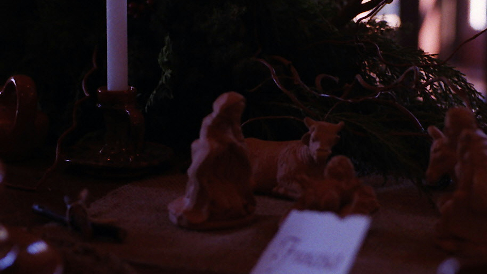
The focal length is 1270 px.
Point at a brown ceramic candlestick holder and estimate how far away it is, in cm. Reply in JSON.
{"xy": [118, 140], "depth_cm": 126.2}
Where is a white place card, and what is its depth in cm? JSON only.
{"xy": [309, 258], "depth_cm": 98.0}
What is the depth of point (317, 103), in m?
1.290
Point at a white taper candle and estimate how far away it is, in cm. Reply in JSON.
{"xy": [117, 29], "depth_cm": 121.5}
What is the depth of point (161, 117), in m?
1.350
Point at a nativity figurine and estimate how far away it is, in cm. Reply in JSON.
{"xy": [217, 172], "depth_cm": 109.7}
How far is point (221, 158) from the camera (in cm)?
109.0
